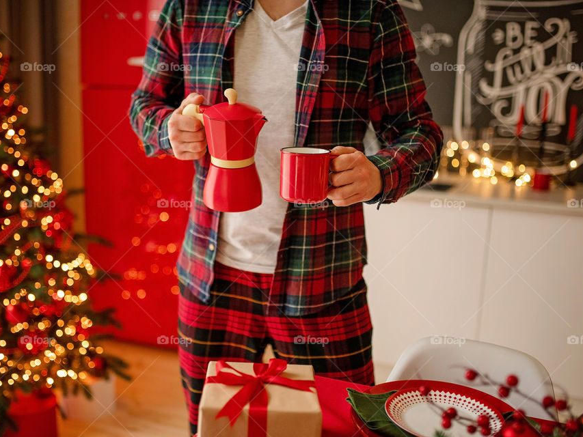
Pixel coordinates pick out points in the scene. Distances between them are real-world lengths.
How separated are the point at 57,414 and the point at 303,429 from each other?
184cm

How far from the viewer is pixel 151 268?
104 inches

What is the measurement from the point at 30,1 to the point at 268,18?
180cm

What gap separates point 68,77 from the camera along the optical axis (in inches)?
106

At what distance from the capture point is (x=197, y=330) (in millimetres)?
1251

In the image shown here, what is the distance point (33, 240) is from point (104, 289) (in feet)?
3.34

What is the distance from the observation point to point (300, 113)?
1154mm

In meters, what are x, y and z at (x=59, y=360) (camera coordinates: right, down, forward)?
(-0.83, 0.51, 1.95)

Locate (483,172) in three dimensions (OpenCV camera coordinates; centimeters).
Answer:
(96, -23, 272)

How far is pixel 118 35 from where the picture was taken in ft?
8.18

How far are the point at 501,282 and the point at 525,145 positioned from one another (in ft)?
2.45

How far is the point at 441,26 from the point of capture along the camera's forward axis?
2685mm

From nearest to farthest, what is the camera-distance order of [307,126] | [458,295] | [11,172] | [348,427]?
[348,427], [307,126], [11,172], [458,295]

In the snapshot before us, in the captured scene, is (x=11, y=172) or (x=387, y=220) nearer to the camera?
(x=11, y=172)

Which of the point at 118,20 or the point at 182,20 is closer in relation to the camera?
the point at 182,20

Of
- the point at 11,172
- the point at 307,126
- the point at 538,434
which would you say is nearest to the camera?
the point at 538,434

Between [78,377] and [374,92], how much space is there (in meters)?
1.52

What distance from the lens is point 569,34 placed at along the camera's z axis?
2.52 meters

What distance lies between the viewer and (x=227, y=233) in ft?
4.07

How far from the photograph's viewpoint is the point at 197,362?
1.26 metres

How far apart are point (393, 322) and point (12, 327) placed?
1575 mm

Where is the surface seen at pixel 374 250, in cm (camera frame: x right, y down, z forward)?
(38, 15, 251)

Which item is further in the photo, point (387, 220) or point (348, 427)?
point (387, 220)
